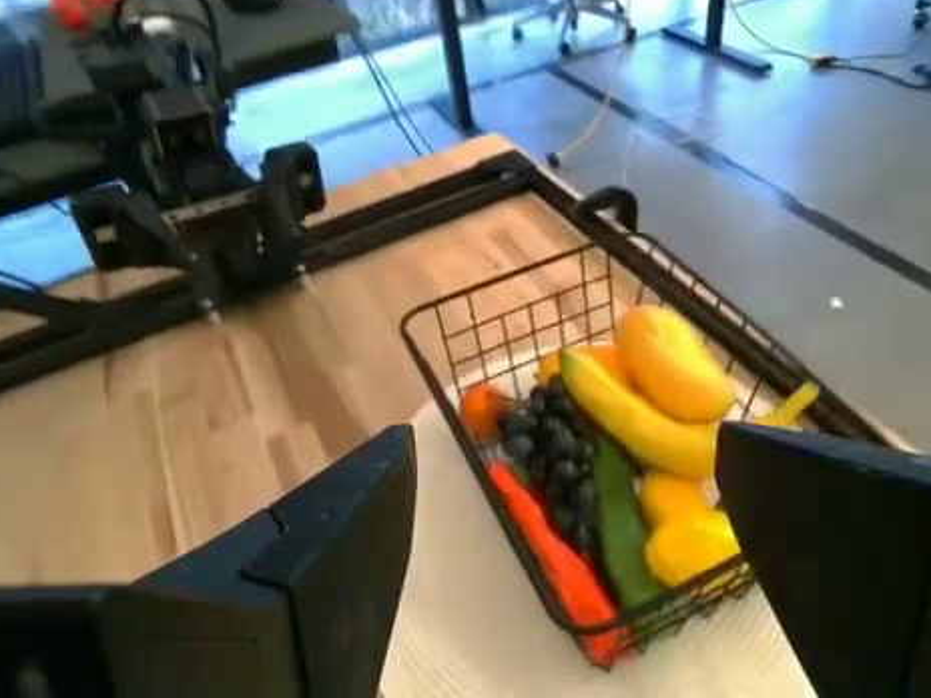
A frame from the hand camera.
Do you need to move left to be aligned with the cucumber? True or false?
false
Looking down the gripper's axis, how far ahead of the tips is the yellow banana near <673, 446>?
about 30.2 centimeters
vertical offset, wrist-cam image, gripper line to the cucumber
22.3 centimeters down
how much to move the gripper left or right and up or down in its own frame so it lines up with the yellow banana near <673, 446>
10.2 centimeters right and 17.2 centimeters down
